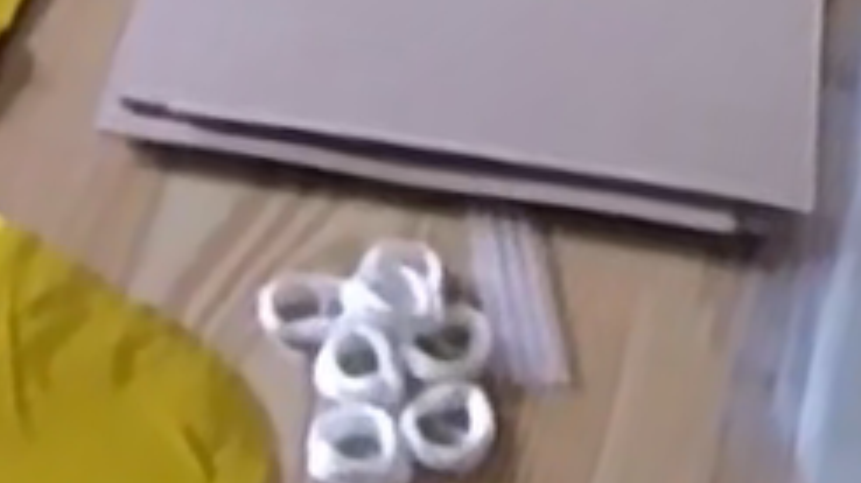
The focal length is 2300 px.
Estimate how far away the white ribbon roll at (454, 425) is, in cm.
62.8
